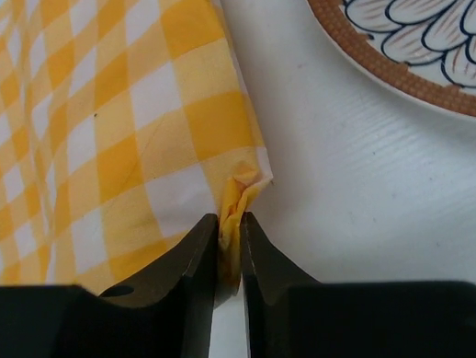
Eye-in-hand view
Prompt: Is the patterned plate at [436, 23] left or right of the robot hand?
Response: right

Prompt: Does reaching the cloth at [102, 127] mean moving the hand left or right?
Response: left

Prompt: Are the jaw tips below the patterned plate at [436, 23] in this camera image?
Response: yes

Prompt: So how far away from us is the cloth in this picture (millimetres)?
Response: 216

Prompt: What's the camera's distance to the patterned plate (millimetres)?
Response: 158

